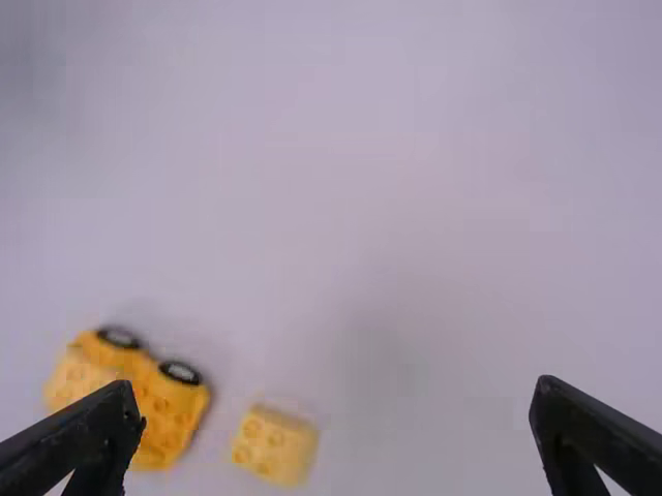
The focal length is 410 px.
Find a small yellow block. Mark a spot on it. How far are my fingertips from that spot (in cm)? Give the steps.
Where the fingertips would meet: at (335, 401), depth ≈ 9.5 cm
Small yellow block: at (274, 444), depth ≈ 24.0 cm
Forward = object depth − fingertip depth = 24.0 − 9.5 = 14.5 cm
Right of the fingertips ≈ -3.5 cm
Down from the fingertips ≈ 8.0 cm
Total distance = √(forward² + right² + down²) = √(14.5² + (-3.5)² + 8.0²) = 16.9 cm
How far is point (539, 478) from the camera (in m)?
0.247
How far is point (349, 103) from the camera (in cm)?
29.0
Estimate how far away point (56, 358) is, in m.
0.275
